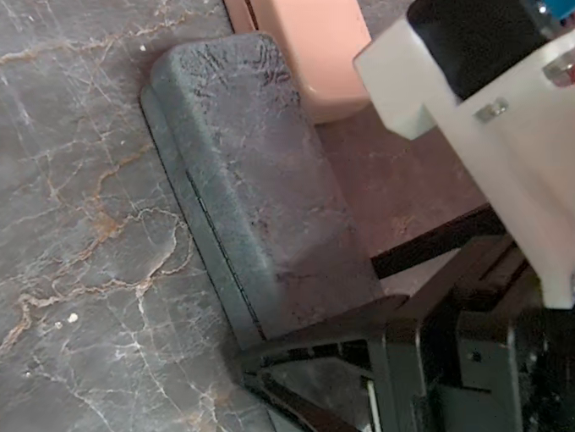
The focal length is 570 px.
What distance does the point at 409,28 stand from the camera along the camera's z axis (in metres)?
0.186

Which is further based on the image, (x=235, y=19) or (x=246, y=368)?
(x=235, y=19)

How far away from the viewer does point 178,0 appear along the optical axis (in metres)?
0.290

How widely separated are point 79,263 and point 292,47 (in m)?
0.147

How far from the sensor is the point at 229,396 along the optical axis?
0.233 m

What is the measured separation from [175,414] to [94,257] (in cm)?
6.5

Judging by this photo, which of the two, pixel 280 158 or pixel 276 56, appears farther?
pixel 276 56

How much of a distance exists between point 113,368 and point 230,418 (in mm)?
56

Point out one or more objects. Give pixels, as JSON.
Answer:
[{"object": "grey glasses case", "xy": [249, 181]}]

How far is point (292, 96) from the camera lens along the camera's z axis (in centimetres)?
27.1

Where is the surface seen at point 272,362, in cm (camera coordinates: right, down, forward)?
(-0.7, 5.2, 21.7)

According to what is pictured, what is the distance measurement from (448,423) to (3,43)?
0.199m

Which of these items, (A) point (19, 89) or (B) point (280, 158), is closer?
(A) point (19, 89)

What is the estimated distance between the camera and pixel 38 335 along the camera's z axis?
7.16 inches

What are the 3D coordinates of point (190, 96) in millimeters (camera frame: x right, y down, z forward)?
(-39, -43, 226)

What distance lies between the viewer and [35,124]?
0.685 feet

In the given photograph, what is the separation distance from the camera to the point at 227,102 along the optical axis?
9.42 inches

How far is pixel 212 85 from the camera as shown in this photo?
9.30 inches
